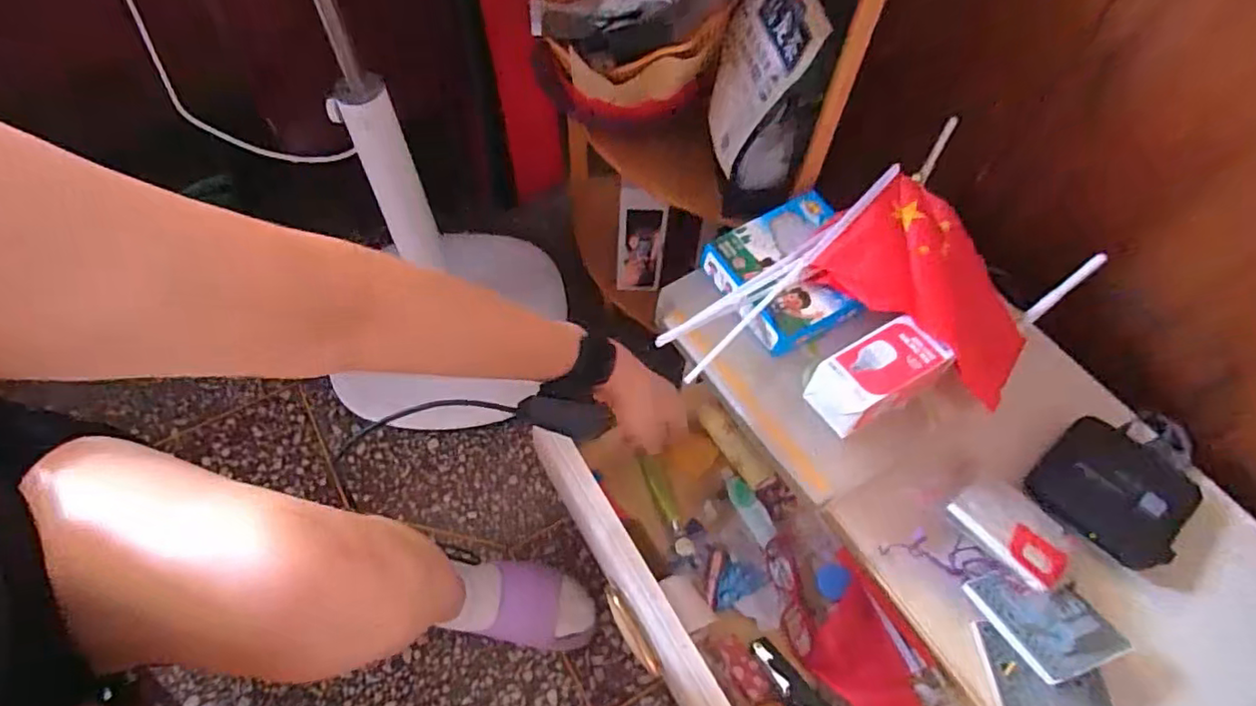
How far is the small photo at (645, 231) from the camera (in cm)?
86.7
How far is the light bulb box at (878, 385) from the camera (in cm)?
48.8
